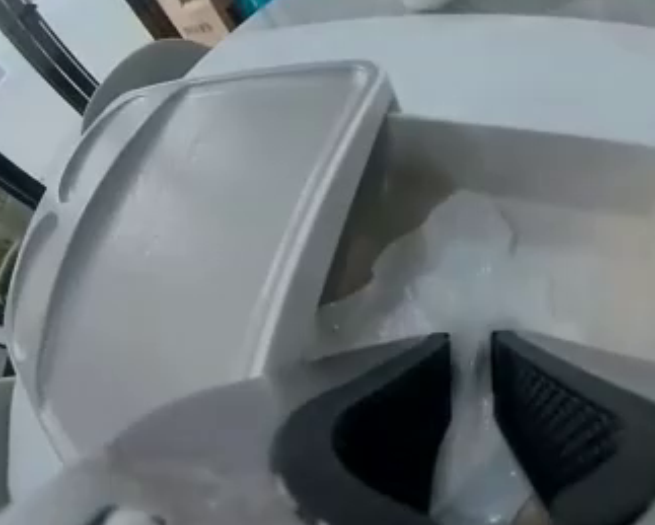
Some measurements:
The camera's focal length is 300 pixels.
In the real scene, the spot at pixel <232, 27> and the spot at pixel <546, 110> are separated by 89 in, point to point.
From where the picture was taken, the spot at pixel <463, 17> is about 8 in away.
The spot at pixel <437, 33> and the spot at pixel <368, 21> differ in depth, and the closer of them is the spot at pixel <437, 33>.
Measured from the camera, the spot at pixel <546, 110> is 5 in away.
